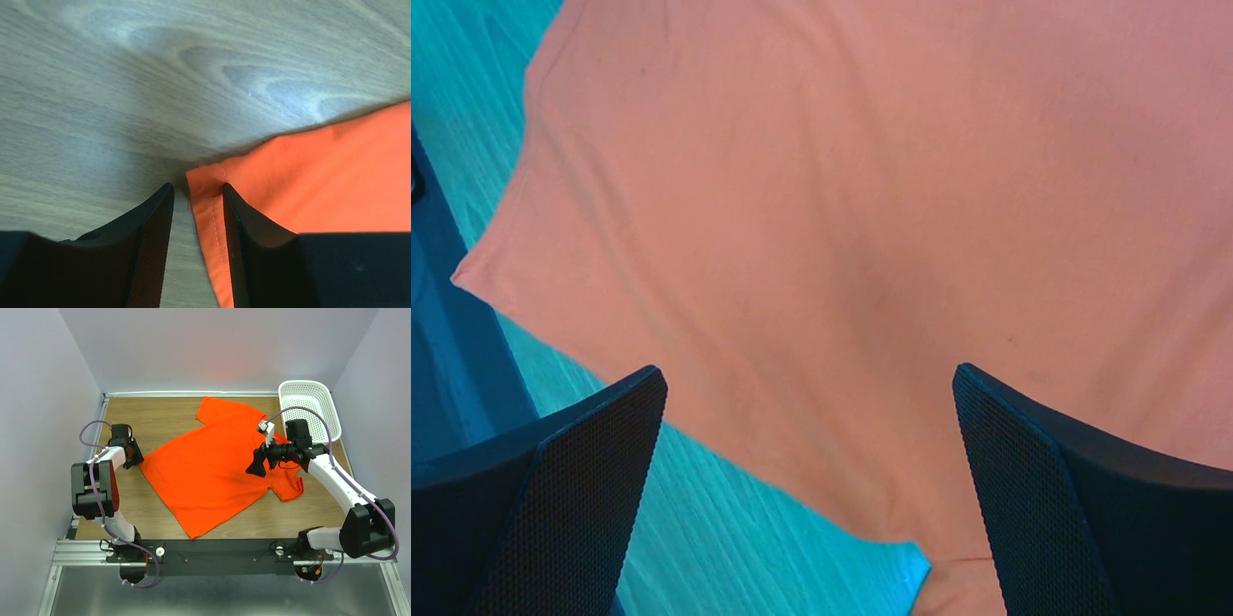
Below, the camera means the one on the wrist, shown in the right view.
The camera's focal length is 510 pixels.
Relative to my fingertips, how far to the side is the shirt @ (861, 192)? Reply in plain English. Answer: Maybe 1.1 inches right.
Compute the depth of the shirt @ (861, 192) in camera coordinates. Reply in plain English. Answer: That's 11.6 inches.
